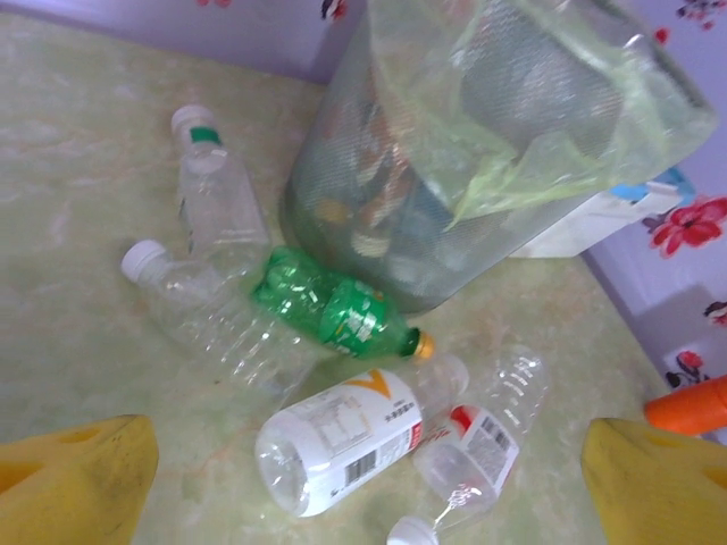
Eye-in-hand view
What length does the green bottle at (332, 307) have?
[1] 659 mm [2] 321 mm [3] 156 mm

3

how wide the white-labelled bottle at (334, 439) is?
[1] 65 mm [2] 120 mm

1

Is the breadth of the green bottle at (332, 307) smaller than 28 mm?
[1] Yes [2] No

2

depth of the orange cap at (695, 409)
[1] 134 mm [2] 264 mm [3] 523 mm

3

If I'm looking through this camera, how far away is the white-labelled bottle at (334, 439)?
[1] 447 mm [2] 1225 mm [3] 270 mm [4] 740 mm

3

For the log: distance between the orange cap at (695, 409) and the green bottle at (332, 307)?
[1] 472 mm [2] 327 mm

1

